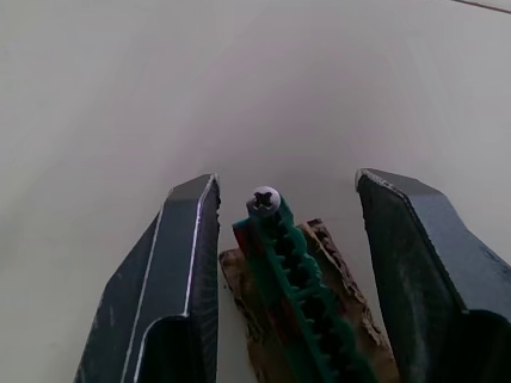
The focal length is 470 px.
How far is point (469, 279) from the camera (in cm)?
6.1
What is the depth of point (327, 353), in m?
0.083
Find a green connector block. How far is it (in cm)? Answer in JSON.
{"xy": [336, 377], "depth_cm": 8.2}
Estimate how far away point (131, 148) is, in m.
0.118
